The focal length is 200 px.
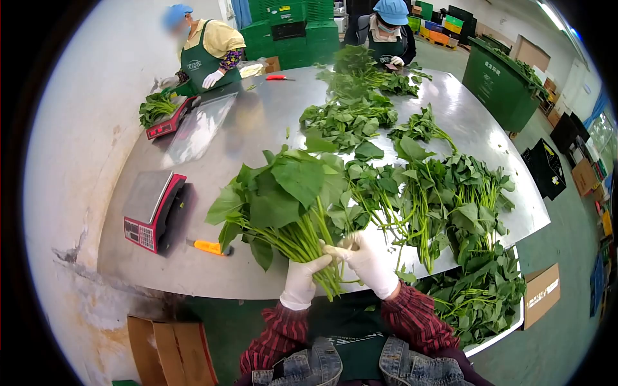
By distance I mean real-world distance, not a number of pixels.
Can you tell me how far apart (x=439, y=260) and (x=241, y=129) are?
5.222 ft

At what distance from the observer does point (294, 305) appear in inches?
12.76

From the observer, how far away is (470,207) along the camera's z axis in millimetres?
450

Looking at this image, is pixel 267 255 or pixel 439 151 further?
pixel 439 151

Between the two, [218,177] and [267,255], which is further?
[218,177]

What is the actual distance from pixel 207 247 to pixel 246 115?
1.242 metres

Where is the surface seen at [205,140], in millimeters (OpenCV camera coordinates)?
(-574, -298, 774)

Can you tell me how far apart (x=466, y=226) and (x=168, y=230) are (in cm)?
100.8

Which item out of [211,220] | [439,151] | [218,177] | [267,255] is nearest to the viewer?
[211,220]

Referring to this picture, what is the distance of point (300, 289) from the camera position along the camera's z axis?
1.093ft

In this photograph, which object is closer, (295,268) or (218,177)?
(295,268)

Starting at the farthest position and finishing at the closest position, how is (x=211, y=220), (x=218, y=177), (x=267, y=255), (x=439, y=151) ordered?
(x=439, y=151) → (x=218, y=177) → (x=267, y=255) → (x=211, y=220)

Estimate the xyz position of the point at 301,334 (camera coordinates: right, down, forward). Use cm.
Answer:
(-4.9, 25.6, 32.1)

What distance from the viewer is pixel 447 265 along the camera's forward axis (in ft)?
1.587

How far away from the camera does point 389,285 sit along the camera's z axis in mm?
298

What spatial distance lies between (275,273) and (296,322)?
8.31 inches

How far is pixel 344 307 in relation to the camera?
0.527 meters

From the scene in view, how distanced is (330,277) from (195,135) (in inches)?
39.06

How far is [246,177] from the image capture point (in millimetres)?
363

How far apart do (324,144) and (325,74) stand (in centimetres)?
91.2

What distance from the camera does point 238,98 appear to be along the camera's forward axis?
1.193m

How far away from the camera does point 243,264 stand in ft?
1.650

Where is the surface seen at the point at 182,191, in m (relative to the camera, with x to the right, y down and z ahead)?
(-0.577, -0.048, 0.640)
